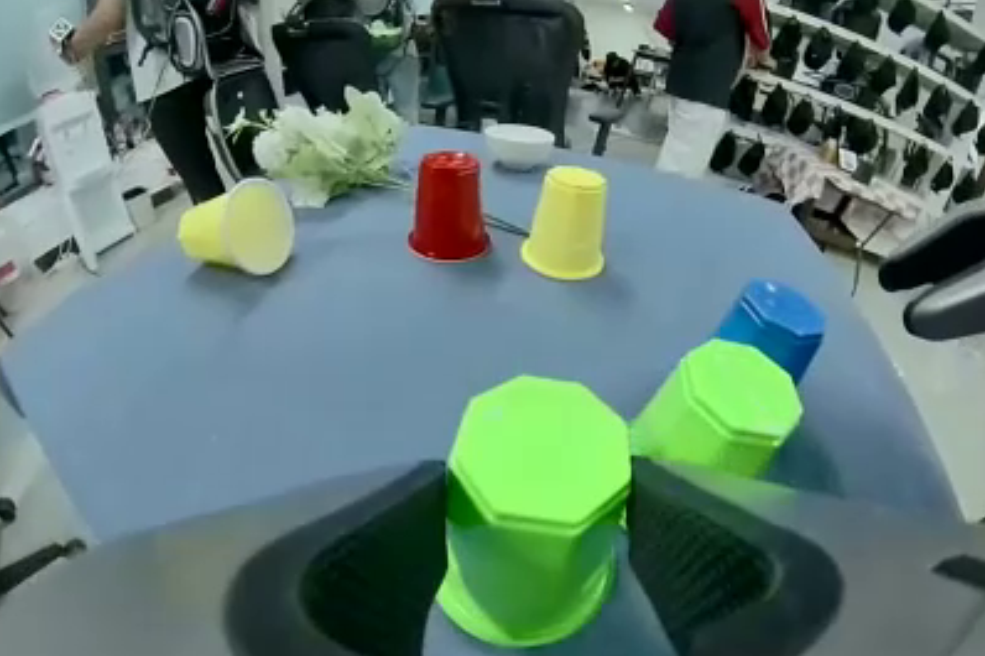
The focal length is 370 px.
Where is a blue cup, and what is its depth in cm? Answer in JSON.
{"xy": [773, 320], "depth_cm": 16.3}
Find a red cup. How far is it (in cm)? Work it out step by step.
Location: (449, 214)
Endpoints: (417, 206), (481, 206)
Span in pixels = 481 - 417 = 64 px
Real span ≈ 5.3 cm
Depth = focal length · real span / span in pixels = 370 · 5.3 / 64 = 30.6 cm
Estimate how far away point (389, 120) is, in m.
0.417
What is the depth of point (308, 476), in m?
0.150
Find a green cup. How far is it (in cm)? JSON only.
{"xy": [540, 466], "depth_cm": 8.6}
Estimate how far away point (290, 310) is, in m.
0.238
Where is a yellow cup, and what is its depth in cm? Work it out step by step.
Location: (563, 246)
Endpoints: (560, 278), (566, 167)
Span in pixels = √((566 - 560)² + (278 - 167)²) = 111 px
Real span ≈ 9.0 cm
Depth = focal length · real span / span in pixels = 370 · 9.0 / 111 = 30.0 cm
